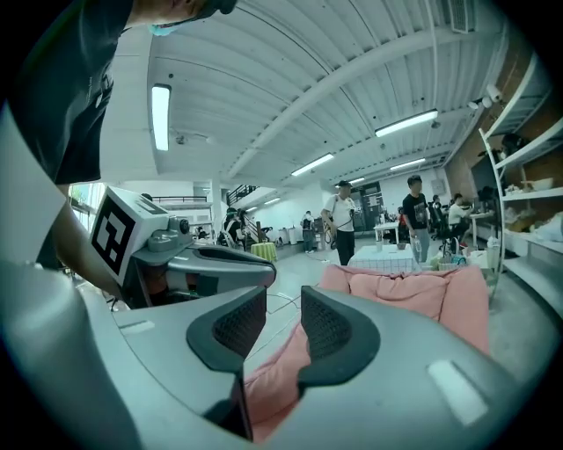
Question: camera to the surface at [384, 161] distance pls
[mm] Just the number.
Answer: 3726

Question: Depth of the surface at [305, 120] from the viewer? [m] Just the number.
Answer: 2.005

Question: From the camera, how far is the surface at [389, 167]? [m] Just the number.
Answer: 3.691

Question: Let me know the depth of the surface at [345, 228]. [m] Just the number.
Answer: 1.831

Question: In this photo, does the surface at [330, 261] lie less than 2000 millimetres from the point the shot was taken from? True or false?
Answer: false

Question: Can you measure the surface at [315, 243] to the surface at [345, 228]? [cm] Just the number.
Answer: 320.1

